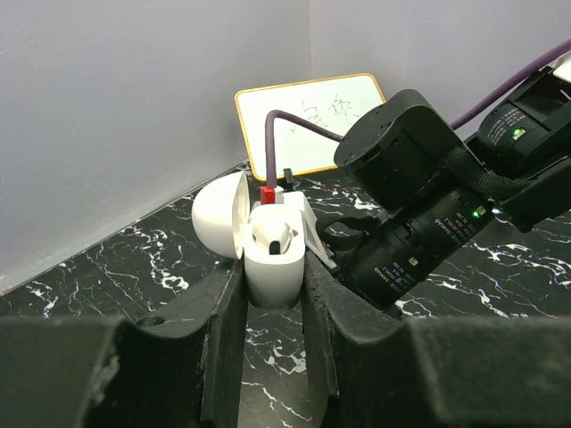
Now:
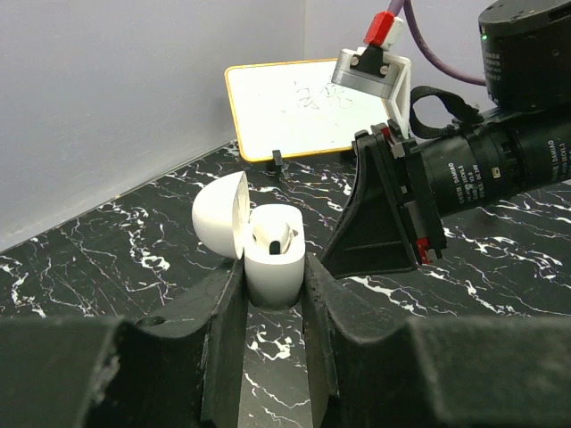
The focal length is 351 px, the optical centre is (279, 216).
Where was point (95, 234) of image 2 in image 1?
[118, 257]
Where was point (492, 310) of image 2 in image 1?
[507, 319]
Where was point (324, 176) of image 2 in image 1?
[335, 192]
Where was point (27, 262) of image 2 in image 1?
[56, 287]
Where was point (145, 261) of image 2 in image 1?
[166, 282]
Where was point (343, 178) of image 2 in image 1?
[353, 193]
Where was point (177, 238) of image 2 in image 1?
[195, 258]
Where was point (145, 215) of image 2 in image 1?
[164, 237]
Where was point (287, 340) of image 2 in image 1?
[303, 354]
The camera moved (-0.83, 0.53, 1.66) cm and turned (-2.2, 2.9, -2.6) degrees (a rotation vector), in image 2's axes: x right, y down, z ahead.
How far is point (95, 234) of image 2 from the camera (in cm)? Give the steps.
Match in image 1: (118, 257)
Lens distortion: small
With the camera's turn undone = (118, 257) rotated by (2.2, -2.9, 2.6) degrees = (95, 236)
Shift in y = 236 - 234 = 2 px, too small to triangulate
Depth by eye ≈ 49.4 cm
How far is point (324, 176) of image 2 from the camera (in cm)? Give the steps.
Match in image 1: (335, 192)
Lens distortion: small
With the camera's turn undone = (335, 192) rotated by (2.2, -2.9, 2.6) degrees = (318, 181)
Shift in x = 318 - 324 = -6 px, too small to triangulate
Depth by eye ≈ 60.4 cm
